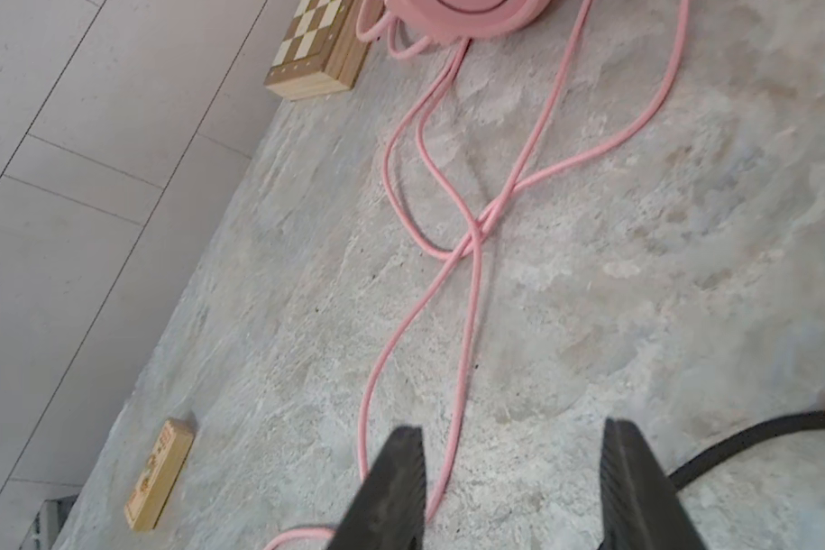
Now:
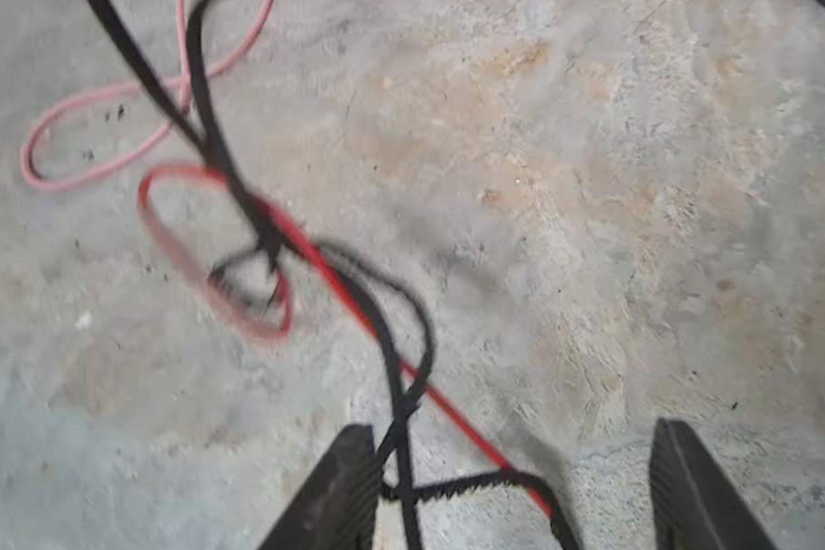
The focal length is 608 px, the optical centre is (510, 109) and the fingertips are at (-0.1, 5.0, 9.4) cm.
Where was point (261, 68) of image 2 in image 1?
[448, 545]
